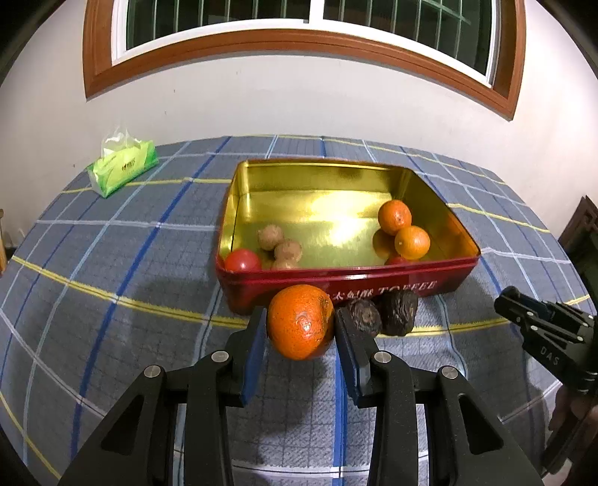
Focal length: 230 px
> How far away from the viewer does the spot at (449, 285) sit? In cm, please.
18.8
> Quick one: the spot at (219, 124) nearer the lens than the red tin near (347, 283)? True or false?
False
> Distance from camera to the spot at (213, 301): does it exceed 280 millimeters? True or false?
False
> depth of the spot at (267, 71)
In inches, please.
18.3
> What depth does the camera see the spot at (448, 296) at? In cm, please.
19.6
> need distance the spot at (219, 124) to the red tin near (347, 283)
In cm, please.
62.0
